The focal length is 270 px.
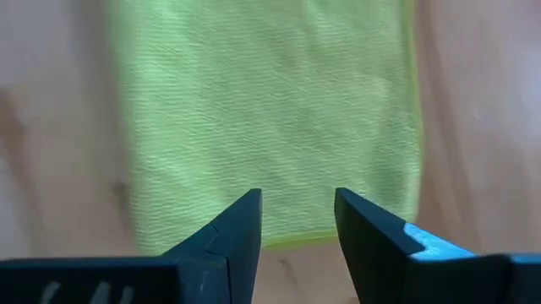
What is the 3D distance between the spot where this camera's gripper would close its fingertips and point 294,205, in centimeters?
4.1

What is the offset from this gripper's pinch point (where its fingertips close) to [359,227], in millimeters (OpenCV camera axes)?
(15, 4, -27)

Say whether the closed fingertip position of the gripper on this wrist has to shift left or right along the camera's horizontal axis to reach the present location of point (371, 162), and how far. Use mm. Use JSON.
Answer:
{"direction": "right", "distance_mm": 42}

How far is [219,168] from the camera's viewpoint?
14.5cm

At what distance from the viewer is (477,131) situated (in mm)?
151

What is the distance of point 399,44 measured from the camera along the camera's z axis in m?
0.144

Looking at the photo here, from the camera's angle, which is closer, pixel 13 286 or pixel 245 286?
pixel 13 286

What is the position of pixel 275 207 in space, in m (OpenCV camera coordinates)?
(0.001, 0.029, 0.148)

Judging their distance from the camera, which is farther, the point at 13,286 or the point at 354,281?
the point at 354,281

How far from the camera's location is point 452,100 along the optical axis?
0.149m

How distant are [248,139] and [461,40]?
12.6 centimetres

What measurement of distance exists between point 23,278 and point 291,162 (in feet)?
0.391

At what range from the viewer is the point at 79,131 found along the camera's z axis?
5.44 inches

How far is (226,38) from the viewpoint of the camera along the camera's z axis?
0.454ft

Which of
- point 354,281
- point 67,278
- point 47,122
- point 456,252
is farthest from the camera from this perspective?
point 47,122

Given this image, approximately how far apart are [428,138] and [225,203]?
0.381ft

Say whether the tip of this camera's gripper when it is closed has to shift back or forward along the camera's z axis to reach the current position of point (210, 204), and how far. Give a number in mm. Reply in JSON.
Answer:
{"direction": "forward", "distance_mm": 37}

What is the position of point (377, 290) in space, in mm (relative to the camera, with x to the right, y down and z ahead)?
(28, 37, 73)

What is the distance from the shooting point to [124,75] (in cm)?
13.7

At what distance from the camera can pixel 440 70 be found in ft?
0.481

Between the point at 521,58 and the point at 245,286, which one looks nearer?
the point at 245,286

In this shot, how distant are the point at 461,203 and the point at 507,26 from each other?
0.326 ft

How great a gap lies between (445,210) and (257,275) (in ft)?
0.370

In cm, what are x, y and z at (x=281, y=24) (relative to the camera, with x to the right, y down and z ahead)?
(0.4, -6.5, 13.9)

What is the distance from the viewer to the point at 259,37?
0.457 ft

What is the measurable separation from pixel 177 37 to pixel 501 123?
181mm

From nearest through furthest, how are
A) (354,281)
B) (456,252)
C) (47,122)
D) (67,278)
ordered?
1. (67,278)
2. (456,252)
3. (354,281)
4. (47,122)
